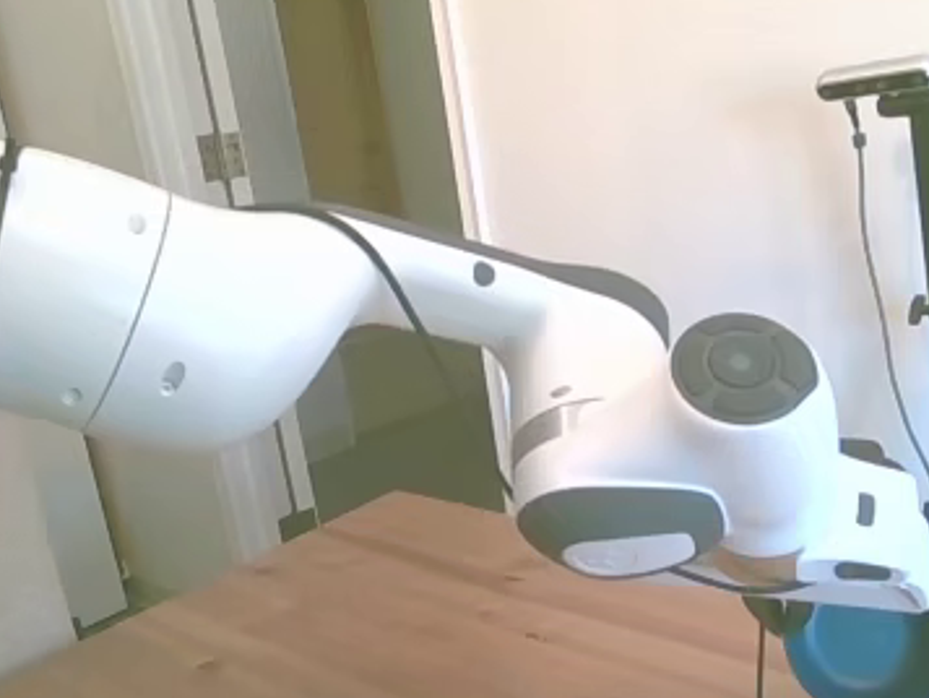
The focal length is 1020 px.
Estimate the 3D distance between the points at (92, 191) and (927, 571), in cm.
48.5
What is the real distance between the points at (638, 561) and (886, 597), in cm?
19.4
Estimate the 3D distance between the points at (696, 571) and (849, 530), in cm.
12.2
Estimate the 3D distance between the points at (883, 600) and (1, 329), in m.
0.510
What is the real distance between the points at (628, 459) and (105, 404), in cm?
23.8
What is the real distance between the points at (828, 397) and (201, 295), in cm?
29.2
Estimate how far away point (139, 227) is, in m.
0.401
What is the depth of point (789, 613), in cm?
70.7
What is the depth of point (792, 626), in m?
0.725
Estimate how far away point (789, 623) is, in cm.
72.3
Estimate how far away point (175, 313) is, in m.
0.396
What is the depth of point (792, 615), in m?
0.709
